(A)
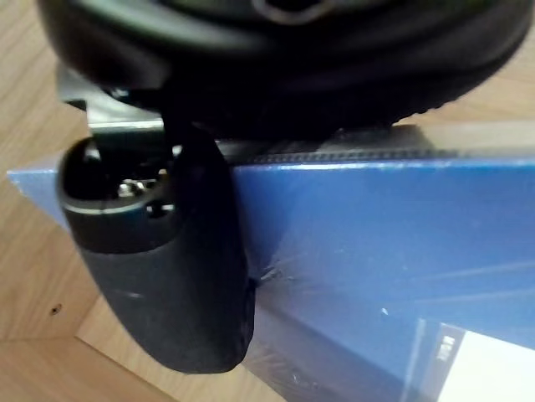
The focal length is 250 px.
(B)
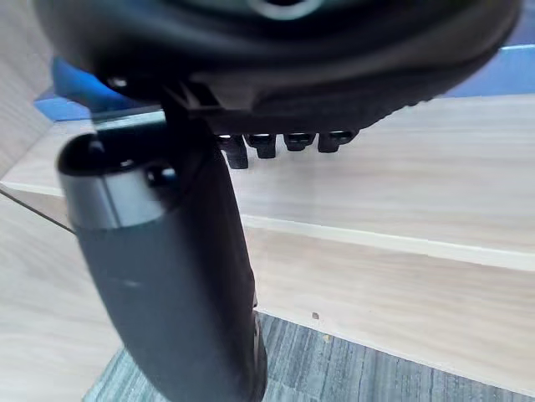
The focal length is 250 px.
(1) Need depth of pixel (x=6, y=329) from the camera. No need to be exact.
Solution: 43 centimetres
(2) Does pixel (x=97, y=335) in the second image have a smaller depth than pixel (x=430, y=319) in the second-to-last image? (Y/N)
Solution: N
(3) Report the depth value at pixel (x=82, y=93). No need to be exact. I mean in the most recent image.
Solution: 6 centimetres
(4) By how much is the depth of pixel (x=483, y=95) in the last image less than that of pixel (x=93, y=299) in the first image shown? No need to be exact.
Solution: 14 centimetres
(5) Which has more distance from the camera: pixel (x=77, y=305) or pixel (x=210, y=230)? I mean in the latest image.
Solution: pixel (x=77, y=305)
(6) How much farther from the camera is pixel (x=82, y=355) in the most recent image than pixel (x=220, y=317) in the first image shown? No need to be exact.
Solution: 50 centimetres
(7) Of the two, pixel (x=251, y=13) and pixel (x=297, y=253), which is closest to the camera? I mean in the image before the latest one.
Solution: pixel (x=251, y=13)
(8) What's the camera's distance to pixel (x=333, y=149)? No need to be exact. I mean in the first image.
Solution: 6 centimetres
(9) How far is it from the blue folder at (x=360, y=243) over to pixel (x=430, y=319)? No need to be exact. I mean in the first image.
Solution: 3 centimetres
